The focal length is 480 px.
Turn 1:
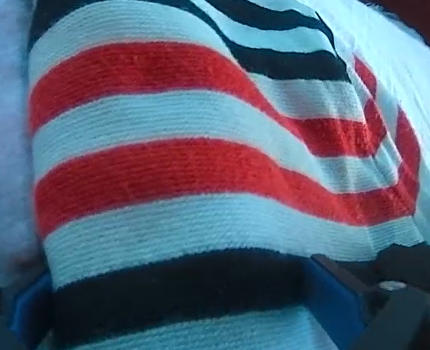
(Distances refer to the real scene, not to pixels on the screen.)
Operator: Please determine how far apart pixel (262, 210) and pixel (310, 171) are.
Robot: 54 mm
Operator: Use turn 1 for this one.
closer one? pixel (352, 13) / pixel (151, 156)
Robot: pixel (151, 156)
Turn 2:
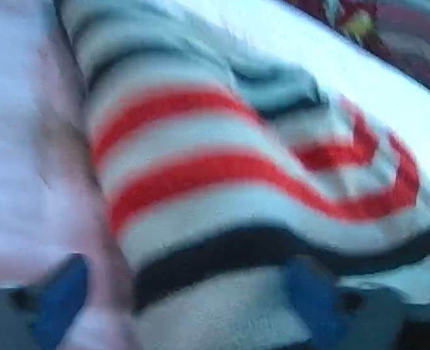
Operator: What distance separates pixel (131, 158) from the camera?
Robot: 194 mm
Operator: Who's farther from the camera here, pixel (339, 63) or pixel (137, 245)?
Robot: pixel (339, 63)
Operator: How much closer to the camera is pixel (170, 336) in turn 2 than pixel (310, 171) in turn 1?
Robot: 42 mm
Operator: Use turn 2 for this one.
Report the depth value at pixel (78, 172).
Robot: 226 mm
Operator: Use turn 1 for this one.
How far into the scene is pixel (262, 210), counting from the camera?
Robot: 142 mm
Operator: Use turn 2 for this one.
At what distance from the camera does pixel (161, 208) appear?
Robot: 181 mm
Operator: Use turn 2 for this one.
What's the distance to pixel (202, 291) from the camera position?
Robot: 152 mm
